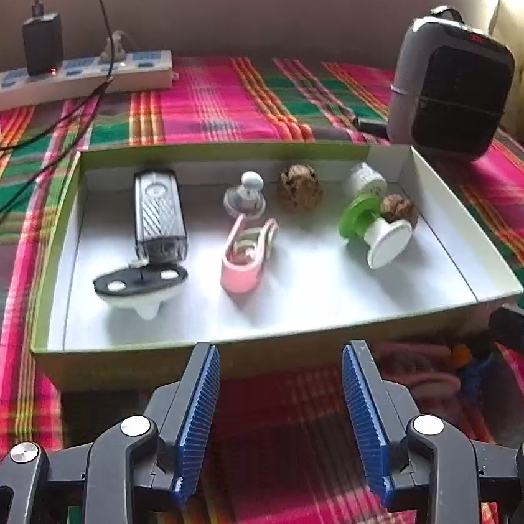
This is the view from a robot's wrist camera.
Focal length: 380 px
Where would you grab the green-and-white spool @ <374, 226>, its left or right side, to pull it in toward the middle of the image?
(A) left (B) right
A

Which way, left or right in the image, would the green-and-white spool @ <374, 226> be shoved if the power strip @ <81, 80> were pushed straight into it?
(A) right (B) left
A

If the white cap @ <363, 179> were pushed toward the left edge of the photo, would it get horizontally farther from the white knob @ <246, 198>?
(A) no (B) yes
A

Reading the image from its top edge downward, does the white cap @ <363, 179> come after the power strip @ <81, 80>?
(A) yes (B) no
A

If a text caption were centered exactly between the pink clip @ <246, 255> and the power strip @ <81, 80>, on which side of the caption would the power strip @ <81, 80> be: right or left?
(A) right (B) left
B

